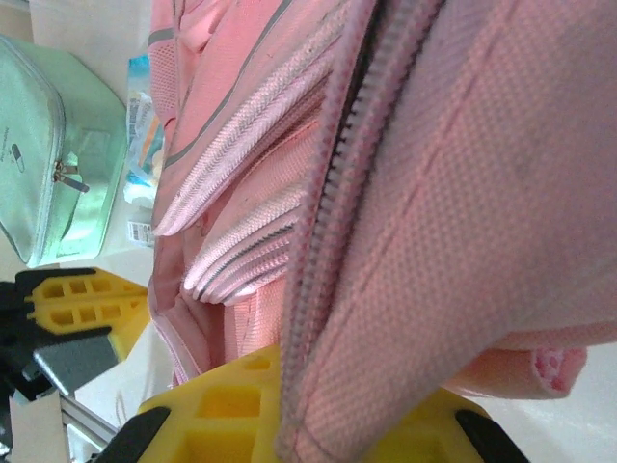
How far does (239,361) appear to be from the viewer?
77 mm

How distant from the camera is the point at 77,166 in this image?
44.3cm

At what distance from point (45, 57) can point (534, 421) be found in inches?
24.73

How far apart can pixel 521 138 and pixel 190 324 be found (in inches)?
4.19

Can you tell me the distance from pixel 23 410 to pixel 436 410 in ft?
2.892

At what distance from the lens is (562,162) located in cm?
4.1

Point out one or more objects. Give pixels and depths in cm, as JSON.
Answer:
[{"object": "soft pink fabric backpack", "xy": [463, 193], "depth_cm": 4.3}]

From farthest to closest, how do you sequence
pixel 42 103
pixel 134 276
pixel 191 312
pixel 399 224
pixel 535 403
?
pixel 134 276 → pixel 42 103 → pixel 535 403 → pixel 191 312 → pixel 399 224

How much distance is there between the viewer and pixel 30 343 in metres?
0.184

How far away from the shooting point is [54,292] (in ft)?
0.689

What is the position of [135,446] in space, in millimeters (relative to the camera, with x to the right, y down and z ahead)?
(-24, 30, 53)

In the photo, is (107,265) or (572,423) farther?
(107,265)

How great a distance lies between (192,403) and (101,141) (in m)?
0.471

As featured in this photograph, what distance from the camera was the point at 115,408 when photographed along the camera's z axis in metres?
0.599

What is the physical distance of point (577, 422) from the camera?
0.227m

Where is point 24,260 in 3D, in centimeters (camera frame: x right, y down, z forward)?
(-37.8, 3.9, 50.2)

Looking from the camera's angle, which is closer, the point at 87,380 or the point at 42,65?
the point at 87,380

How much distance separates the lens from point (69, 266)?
23.95 inches
